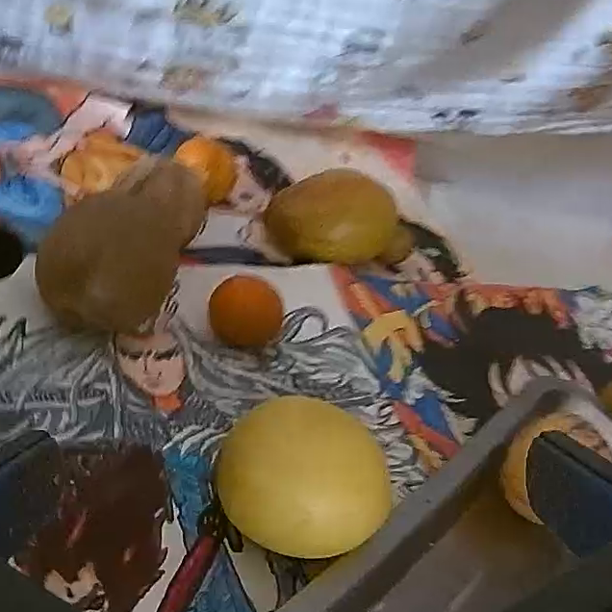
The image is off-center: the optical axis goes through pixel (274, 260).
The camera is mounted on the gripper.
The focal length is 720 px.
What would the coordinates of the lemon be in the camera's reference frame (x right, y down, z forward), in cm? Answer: (0.4, 6.8, 22.3)
